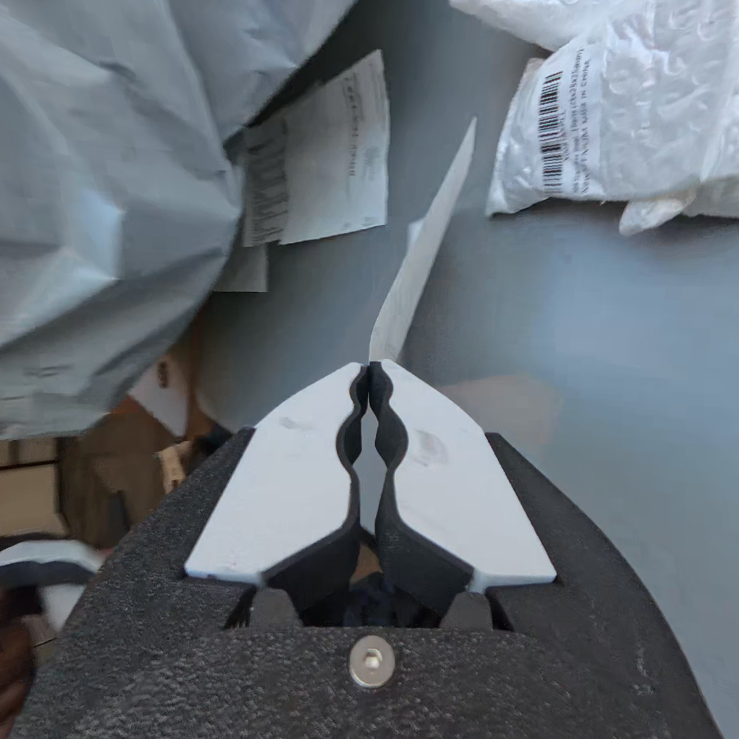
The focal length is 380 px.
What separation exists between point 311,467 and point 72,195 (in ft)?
0.623

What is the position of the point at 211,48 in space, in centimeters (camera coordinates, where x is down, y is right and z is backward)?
(-13.6, -6.7, -17.4)

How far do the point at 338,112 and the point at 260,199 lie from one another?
0.338 feet

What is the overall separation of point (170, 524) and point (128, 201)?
170mm

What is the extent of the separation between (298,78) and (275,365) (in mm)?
223

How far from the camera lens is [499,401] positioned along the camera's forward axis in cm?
19.9

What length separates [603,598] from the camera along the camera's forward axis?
5.8cm

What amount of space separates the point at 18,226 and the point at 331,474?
0.213 meters

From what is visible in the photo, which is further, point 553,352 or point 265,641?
point 553,352

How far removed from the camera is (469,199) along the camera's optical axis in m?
0.212

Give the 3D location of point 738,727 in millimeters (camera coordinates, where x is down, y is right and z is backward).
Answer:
(133, 137, -133)

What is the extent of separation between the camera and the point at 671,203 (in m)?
0.125

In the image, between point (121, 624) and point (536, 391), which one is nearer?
point (121, 624)

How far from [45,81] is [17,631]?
0.295 metres

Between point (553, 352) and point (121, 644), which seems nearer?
point (121, 644)

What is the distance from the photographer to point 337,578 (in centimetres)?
7.3

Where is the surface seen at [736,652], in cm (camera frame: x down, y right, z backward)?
(10.5, 13.6, -13.4)

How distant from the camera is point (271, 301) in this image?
33.9 centimetres

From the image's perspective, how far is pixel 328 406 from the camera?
103mm

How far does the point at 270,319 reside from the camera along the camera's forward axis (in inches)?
13.42

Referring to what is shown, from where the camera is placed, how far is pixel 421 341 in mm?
232
